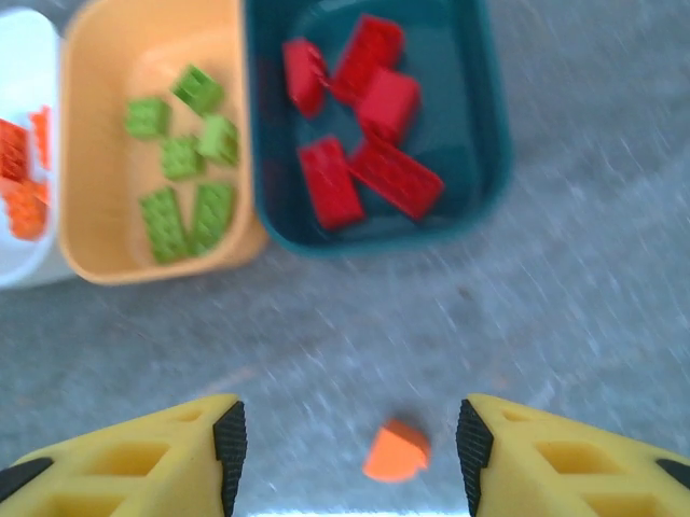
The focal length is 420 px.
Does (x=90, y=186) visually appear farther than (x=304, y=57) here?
Yes

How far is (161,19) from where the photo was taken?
0.369 meters

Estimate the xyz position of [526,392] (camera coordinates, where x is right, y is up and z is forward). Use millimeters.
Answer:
(118, -92, 280)

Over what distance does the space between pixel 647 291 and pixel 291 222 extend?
9.49 inches

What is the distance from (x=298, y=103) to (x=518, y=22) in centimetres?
17.9

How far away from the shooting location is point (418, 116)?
1.066ft

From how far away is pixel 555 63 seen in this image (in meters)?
0.307

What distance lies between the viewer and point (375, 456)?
10.56 inches

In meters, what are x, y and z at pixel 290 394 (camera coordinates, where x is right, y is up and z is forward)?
(-0.045, -0.107, 0.321)

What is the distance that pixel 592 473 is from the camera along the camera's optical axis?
6.9 cm

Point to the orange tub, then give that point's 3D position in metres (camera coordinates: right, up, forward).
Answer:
(92, 231), at (-0.208, 0.019, 0.338)

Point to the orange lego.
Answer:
(396, 450)

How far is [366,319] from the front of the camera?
0.315 meters

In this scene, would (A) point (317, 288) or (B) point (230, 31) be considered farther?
(B) point (230, 31)

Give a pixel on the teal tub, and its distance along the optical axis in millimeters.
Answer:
[474, 162], 307 millimeters

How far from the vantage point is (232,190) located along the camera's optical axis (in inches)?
13.63

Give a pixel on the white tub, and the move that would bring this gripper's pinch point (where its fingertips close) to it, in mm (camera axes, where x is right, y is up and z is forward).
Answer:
(22, 275), offset (-253, 20, 229)

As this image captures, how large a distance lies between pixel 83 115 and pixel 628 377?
45.2cm

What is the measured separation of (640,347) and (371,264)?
18.5 cm

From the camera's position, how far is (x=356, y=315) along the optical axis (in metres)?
0.317

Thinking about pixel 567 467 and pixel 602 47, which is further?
pixel 602 47
